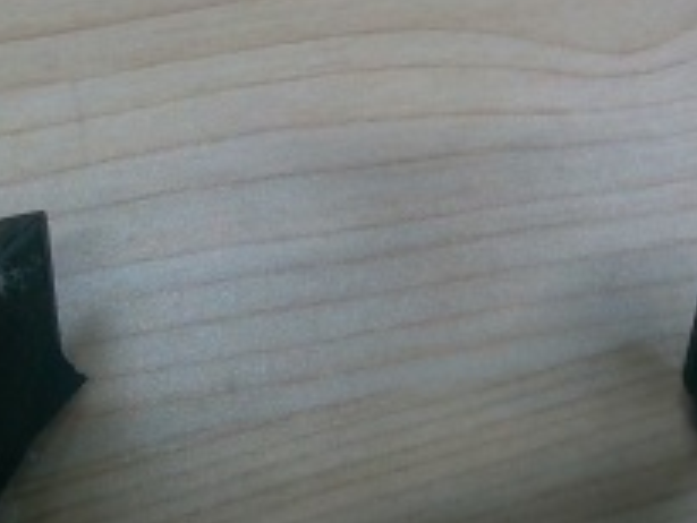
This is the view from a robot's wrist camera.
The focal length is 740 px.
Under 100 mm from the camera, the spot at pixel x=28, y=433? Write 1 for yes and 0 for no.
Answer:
1
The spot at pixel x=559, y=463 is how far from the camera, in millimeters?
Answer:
Close to 103 mm.
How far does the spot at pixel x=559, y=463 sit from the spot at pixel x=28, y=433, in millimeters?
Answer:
Straight line: 68 mm.
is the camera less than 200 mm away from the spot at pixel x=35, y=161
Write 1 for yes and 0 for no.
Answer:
1
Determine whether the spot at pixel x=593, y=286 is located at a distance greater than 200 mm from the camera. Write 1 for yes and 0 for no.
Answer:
0
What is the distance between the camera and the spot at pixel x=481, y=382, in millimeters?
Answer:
It's about 106 mm away.
